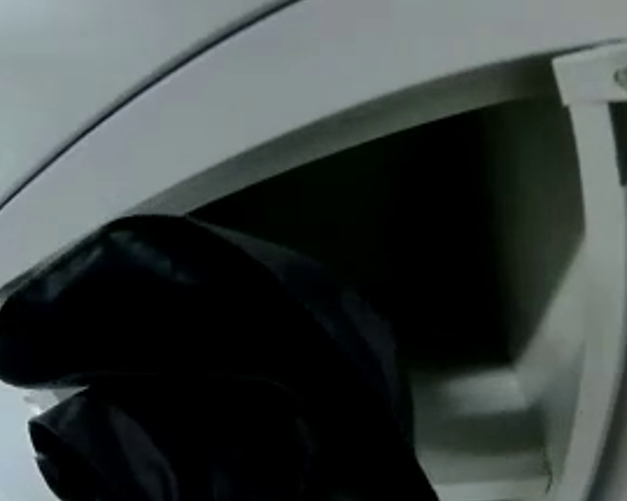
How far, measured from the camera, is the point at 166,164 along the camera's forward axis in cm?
9.7

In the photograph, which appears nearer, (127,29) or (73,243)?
(127,29)

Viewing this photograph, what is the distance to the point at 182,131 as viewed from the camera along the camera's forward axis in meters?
0.093

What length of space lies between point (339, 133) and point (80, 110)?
0.078 m

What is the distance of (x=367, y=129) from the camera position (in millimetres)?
95

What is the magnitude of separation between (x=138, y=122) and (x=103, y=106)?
1.4 centimetres

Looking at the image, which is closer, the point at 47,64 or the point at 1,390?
the point at 47,64

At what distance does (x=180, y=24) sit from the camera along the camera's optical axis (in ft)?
0.274

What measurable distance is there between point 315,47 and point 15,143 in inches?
4.27

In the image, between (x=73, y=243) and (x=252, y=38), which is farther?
(x=73, y=243)

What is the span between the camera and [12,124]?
0.098m

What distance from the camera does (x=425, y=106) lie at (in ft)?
0.295

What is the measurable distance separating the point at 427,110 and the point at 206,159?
5.8 cm

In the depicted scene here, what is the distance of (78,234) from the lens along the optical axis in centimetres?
10.9

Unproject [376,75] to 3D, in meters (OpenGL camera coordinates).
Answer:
(0.016, 0.040, -0.083)

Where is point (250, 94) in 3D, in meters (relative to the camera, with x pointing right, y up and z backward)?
(-0.014, 0.040, -0.088)

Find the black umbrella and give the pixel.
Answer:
(208, 418)

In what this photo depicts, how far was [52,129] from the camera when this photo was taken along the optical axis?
3.83 inches
